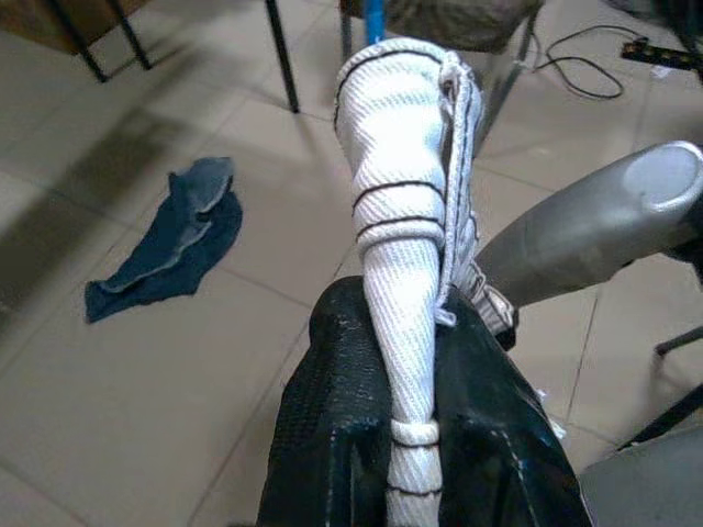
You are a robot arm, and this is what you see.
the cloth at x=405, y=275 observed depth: 6.6cm
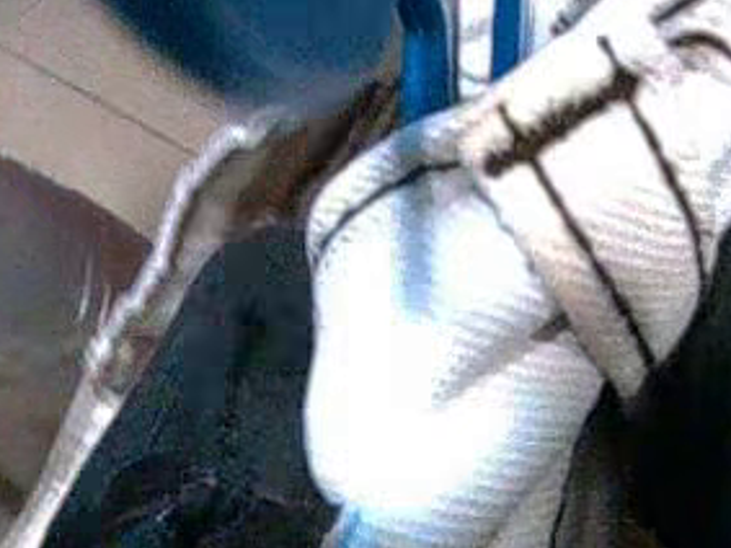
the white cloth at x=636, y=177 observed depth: 6.0cm
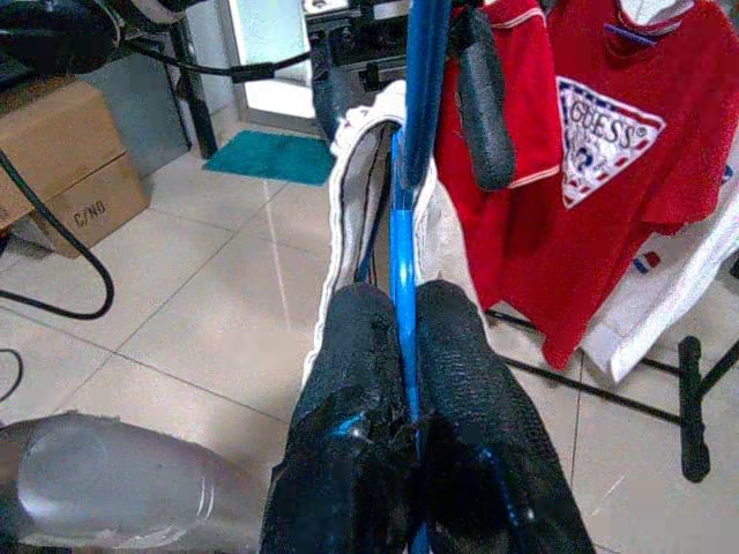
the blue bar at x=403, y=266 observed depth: 9.4cm
